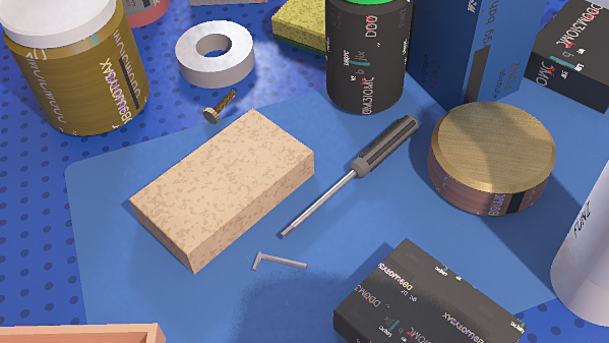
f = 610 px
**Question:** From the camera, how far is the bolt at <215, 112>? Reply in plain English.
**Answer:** That's 48.5 centimeters.

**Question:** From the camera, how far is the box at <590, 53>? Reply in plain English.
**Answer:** That's 48.4 centimeters.

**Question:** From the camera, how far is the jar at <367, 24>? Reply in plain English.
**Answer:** That's 41.6 centimeters.

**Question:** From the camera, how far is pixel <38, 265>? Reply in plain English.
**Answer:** That's 42.0 centimeters.

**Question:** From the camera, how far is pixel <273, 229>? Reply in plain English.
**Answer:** That's 42.9 centimeters.

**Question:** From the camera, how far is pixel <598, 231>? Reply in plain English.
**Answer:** That's 32.8 centimeters.

